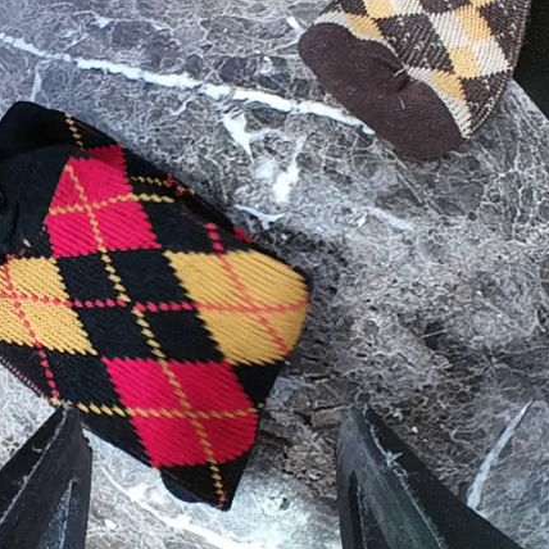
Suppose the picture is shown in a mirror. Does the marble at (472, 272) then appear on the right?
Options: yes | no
no
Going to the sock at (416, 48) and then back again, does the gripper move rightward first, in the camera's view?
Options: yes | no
yes
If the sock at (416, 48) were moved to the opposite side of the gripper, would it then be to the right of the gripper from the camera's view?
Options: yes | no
no
